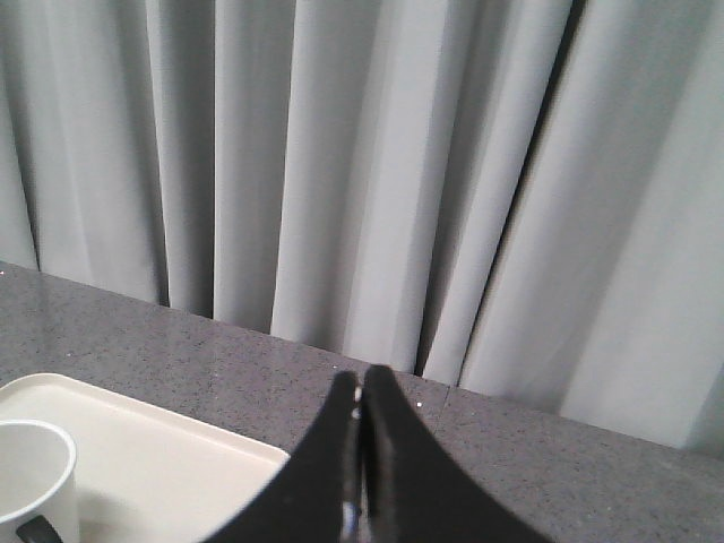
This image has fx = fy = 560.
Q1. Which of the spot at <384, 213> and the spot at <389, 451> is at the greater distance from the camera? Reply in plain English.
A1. Probably the spot at <384, 213>.

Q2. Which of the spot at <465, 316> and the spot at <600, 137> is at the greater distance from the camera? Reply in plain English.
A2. Probably the spot at <465, 316>.

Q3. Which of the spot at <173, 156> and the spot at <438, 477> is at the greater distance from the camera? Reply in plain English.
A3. Probably the spot at <173, 156>.

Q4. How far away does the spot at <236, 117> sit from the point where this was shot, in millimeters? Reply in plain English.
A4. It's about 624 mm away.

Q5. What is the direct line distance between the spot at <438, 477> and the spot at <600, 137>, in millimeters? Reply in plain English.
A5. They're about 511 mm apart.

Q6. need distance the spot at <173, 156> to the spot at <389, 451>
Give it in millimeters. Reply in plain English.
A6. Somewhere around 632 mm.

